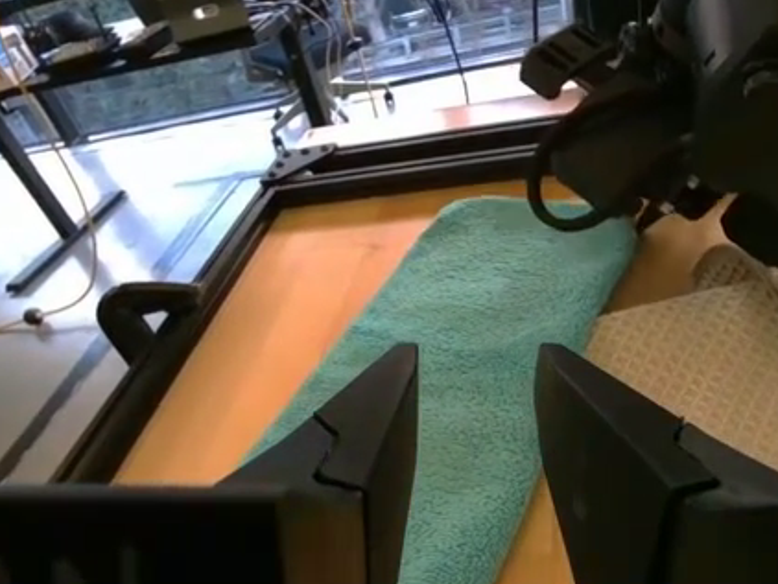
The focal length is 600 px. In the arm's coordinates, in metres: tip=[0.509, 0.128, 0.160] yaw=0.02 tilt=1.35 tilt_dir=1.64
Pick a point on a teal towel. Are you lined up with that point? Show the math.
Teal towel: at (498, 286)
Spot straight below the gripper: below the picture
Error right in the picture ~ 0.002 m
Error up in the picture ~ 0.236 m
Picture right, in the arm's axes = (cos(yaw), sin(yaw)) = (cos(0.02), sin(0.02)) = (1.000, 0.020)
Picture up, in the arm's axes = (-sin(yaw), cos(yaw)) = (-0.020, 1.000)
Move = error right * picture right + error up * picture up = 0.002 * (1.000, 0.020) + 0.236 * (-0.020, 1.000) = (-0.003, 0.236) m
Goal = tip + move = (0.509, 0.128) + (-0.003, 0.236) = (0.506, 0.364) m
Distance to move = sqrt((-0.003)**2 + 0.236**2) = 0.236 m
Lined up (within 0.02 m)? 0.236 >= 0.02, so no
